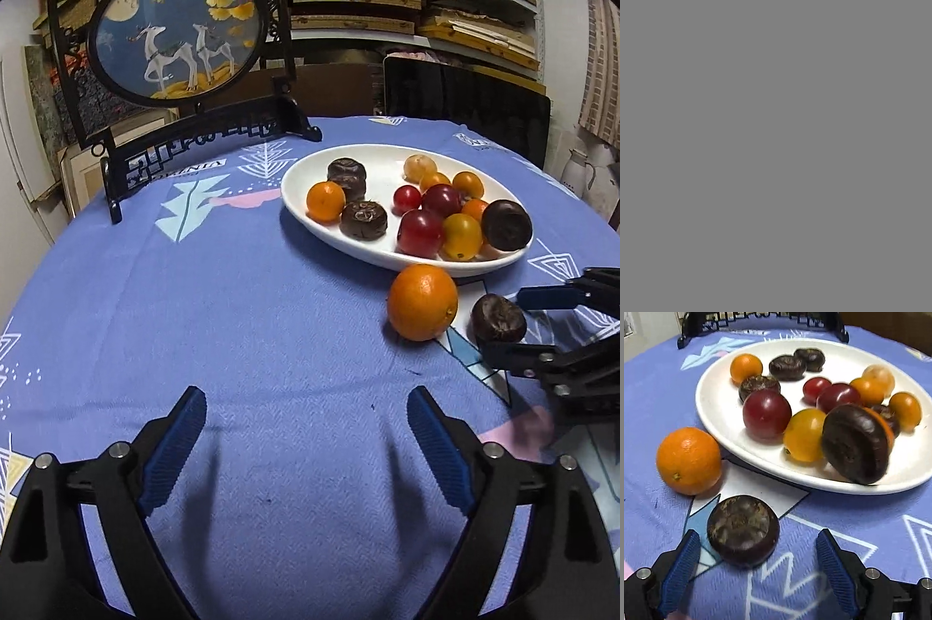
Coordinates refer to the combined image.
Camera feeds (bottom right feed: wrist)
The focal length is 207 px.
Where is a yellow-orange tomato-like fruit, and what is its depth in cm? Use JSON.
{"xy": [805, 438], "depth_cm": 12.8}
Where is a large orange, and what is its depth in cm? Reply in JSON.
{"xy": [689, 460], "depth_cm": 11.8}
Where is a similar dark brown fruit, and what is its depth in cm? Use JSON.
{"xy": [857, 444], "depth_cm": 9.4}
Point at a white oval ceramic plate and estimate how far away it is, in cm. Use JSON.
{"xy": [922, 465], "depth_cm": 12.3}
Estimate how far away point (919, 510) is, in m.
0.125
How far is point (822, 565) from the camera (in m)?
0.113
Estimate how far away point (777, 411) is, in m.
0.139
